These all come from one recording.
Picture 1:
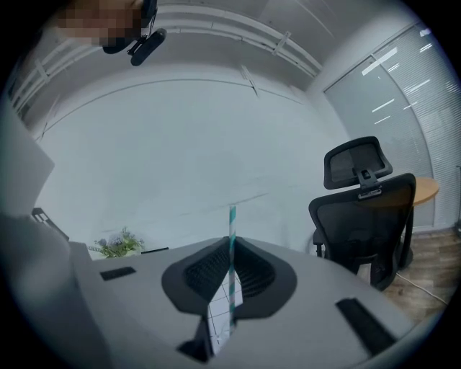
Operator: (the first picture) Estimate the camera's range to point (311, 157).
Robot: Roughly 101.5 cm.
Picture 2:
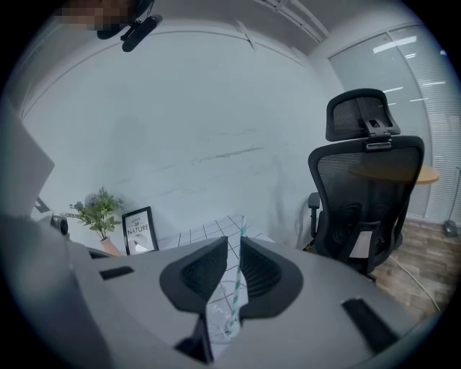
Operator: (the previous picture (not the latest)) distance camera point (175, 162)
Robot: Its depth is about 57.9 cm.
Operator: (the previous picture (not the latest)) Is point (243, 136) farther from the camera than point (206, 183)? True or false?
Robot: true
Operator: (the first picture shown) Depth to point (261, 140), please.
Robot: Close to 81.4 cm.
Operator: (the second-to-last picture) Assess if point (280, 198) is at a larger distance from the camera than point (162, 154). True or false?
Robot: true
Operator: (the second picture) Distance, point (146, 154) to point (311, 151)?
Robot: ~122.1 cm
